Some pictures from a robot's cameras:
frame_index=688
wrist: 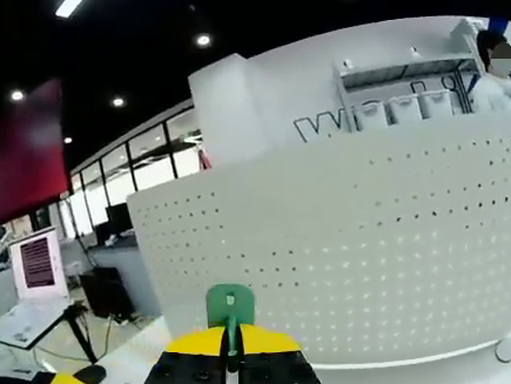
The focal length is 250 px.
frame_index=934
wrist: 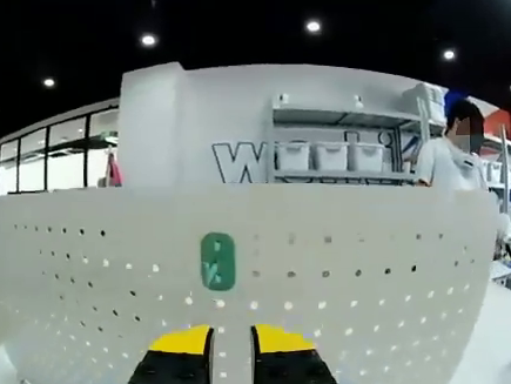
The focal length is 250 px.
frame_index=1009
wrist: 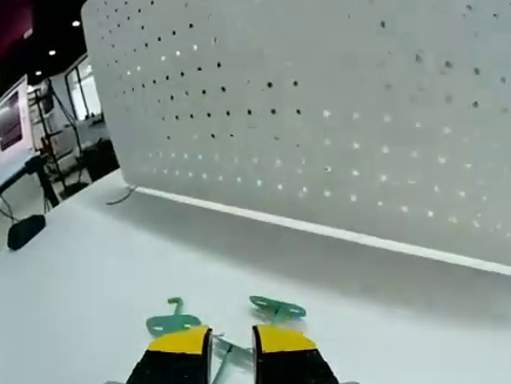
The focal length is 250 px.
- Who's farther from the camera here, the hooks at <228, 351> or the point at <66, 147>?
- The point at <66, 147>
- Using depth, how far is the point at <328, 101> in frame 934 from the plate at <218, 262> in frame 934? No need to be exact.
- 2.8 m
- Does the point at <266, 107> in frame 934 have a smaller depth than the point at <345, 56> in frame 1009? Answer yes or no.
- No
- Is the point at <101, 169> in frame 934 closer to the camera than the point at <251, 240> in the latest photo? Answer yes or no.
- No
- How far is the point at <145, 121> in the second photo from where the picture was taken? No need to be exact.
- 2.4 m
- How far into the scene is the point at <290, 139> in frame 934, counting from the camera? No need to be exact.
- 2.6 m
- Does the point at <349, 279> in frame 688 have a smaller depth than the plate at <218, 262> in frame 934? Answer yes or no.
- No
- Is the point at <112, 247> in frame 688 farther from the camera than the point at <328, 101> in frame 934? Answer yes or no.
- No
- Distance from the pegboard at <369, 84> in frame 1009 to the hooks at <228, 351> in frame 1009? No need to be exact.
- 0.2 m
